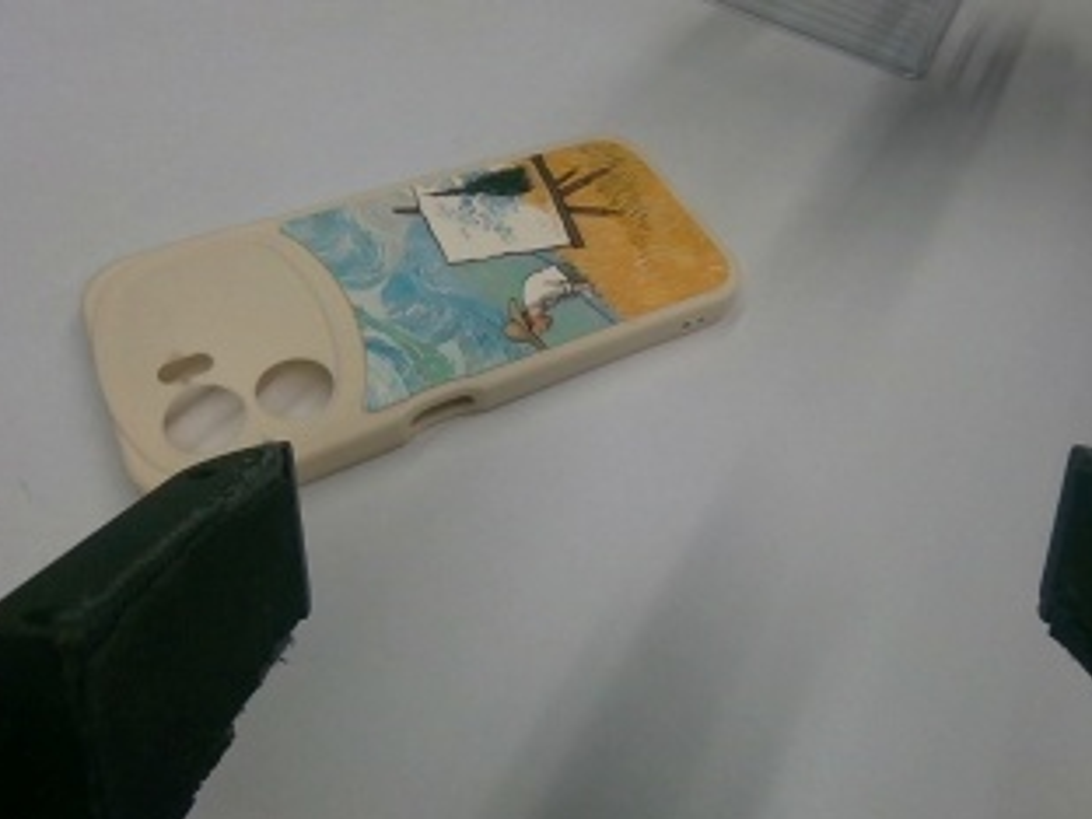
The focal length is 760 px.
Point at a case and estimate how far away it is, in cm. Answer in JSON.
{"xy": [407, 295], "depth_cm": 20.8}
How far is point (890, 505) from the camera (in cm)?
20.2
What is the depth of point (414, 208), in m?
0.229
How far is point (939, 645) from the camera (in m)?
0.181
